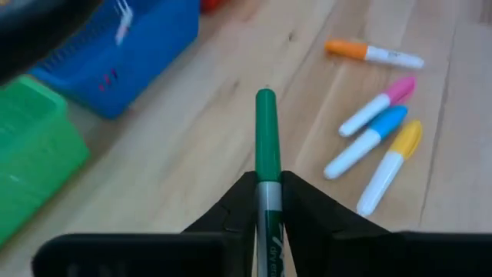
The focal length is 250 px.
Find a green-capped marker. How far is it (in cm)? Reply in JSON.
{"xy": [269, 168], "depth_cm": 10.0}
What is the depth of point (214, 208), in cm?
7.2
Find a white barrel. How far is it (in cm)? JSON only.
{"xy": [380, 103], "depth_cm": 19.3}
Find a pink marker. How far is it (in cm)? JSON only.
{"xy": [398, 92], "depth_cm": 19.9}
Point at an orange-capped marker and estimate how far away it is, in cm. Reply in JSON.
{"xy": [356, 50], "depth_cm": 22.8}
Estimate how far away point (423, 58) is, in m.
0.23
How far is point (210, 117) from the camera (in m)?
0.20
